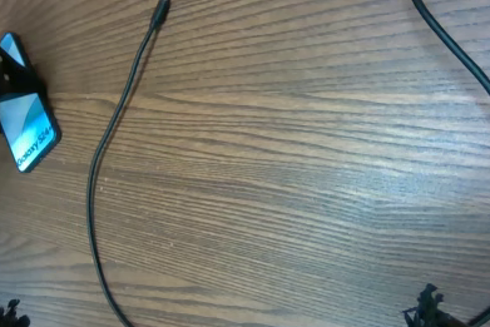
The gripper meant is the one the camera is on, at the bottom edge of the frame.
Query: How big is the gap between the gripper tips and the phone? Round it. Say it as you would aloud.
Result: Forty-two centimetres.
